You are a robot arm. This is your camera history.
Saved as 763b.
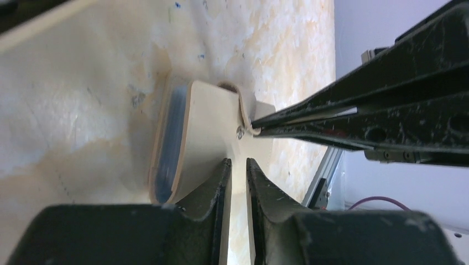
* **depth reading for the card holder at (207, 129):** 13 cm.
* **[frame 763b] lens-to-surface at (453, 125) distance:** 9 cm.
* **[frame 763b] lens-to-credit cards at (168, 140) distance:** 15 cm.
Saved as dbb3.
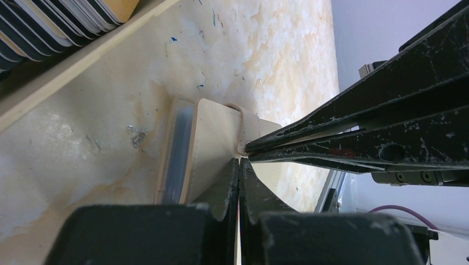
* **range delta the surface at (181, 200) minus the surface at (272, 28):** -13 cm.
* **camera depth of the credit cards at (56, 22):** 7 cm.
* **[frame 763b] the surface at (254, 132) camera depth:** 17 cm.
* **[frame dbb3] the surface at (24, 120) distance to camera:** 9 cm.
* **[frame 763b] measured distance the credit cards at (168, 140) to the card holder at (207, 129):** 3 cm.
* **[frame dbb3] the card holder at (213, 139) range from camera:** 13 cm.
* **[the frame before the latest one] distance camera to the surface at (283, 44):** 27 cm.
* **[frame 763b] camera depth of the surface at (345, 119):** 13 cm.
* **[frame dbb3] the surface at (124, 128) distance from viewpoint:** 12 cm.
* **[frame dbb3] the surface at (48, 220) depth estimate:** 9 cm.
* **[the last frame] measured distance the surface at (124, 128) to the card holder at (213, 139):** 5 cm.
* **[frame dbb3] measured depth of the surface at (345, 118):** 11 cm.
